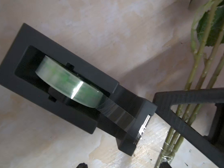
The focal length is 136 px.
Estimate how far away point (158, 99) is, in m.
0.118
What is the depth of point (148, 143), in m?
0.168
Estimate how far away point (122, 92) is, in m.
0.115
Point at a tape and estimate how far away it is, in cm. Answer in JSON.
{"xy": [69, 87], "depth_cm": 8.6}
